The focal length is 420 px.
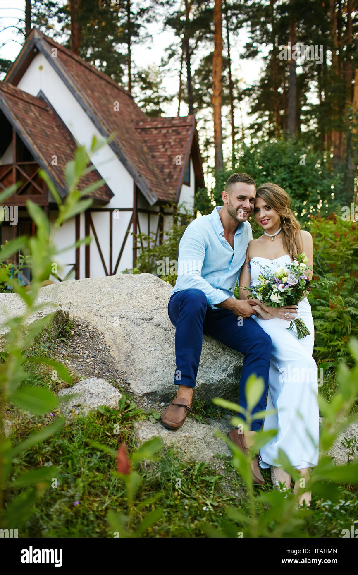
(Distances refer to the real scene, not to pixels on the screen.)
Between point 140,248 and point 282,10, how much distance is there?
11938 millimetres

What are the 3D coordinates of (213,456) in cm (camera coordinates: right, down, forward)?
(23, 112, 280)

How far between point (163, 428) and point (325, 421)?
7.91ft

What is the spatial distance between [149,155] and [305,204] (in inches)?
207

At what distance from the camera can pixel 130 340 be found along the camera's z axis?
3828 mm

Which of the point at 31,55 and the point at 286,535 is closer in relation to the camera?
the point at 286,535

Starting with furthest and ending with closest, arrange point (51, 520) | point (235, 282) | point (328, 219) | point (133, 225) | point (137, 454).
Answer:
1. point (133, 225)
2. point (328, 219)
3. point (235, 282)
4. point (51, 520)
5. point (137, 454)

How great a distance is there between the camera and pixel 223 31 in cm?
2202

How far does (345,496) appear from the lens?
2.69 meters

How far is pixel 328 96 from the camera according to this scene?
19.3 meters

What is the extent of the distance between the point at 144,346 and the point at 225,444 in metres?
1.14

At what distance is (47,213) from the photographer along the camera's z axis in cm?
1075

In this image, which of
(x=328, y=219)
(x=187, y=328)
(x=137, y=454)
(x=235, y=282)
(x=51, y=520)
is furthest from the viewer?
(x=328, y=219)

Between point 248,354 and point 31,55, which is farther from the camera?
point 31,55

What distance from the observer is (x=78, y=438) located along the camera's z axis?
99.8 inches

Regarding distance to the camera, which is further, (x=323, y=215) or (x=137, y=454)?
(x=323, y=215)

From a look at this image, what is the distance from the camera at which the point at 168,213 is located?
13.5 metres

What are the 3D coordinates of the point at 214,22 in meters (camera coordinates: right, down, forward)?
(1.25, -9.25, 14.80)

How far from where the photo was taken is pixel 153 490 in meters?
2.41

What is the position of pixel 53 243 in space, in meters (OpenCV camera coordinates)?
(-0.19, -0.07, 0.64)

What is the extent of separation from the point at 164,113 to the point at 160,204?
1503 centimetres

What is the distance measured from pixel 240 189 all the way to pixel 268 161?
1035 centimetres

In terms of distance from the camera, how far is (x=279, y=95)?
22.7m
